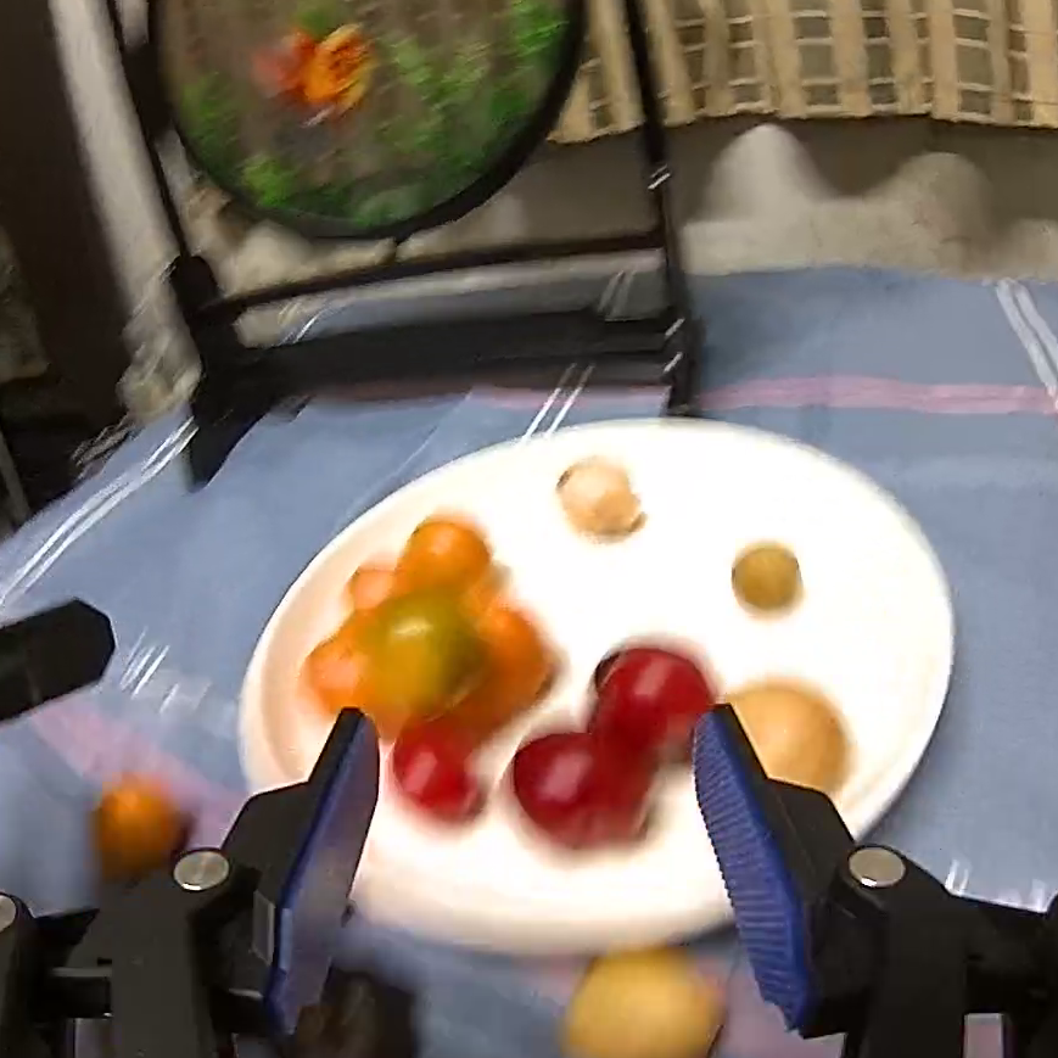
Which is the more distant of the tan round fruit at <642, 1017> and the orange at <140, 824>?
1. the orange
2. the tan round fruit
1. the orange
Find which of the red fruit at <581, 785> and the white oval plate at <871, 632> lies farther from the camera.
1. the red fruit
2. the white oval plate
2. the white oval plate
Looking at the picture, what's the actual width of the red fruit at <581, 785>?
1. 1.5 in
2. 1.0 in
1. 1.5 in
